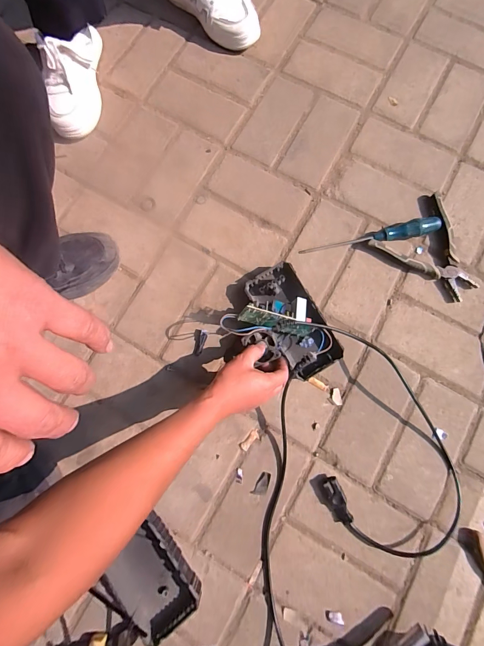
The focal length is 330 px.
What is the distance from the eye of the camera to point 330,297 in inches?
21.74

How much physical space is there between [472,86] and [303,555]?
2.890 ft

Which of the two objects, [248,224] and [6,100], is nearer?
[6,100]

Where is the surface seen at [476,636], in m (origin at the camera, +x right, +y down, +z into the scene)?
(0.332, 0.430, 0.501)

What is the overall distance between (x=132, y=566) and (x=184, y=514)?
3.64 inches

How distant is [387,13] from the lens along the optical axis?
0.574 m

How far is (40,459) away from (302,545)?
408mm

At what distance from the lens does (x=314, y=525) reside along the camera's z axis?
0.536 metres

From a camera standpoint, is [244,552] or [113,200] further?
[113,200]

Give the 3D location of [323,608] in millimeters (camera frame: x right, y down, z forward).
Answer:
(121, 400, 526)

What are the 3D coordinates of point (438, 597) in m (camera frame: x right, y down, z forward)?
(0.284, 0.383, 0.507)

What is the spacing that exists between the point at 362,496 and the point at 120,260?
0.551m

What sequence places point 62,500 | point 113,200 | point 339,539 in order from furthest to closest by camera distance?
point 113,200 > point 339,539 > point 62,500

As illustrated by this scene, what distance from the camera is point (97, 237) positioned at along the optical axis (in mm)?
562

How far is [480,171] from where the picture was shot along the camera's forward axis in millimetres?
540

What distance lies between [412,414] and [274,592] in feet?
1.073

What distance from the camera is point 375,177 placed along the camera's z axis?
1.835ft

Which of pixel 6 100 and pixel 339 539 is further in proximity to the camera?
pixel 339 539

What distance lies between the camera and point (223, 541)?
0.546 metres

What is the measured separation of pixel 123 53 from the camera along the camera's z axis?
0.630m

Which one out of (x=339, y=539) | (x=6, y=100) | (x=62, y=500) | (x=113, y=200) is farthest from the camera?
(x=113, y=200)

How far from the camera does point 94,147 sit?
62.3 centimetres

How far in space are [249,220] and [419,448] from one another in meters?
0.468
